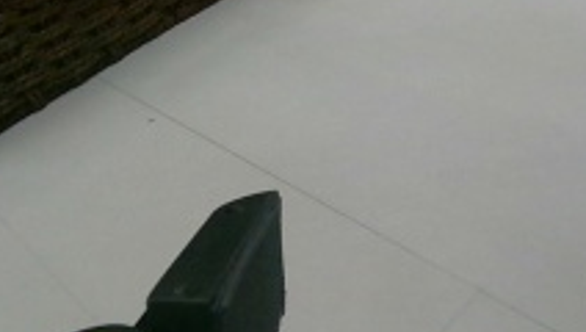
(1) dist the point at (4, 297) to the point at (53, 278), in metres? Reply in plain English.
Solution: In the real scene, the point at (4, 297) and the point at (53, 278) are separated by 0.021 metres, point to point.
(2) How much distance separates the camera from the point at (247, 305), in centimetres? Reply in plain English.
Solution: The point at (247, 305) appears at a camera distance of 8.1 centimetres.
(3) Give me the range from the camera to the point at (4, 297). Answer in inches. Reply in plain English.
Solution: The depth of the point at (4, 297) is 10.3 inches.
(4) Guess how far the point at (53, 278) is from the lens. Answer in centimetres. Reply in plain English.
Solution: The depth of the point at (53, 278) is 26.1 centimetres.
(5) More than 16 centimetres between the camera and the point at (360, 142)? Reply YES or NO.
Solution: YES
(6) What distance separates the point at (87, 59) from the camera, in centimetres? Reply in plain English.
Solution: The distance between the lens and the point at (87, 59) is 38.1 centimetres.
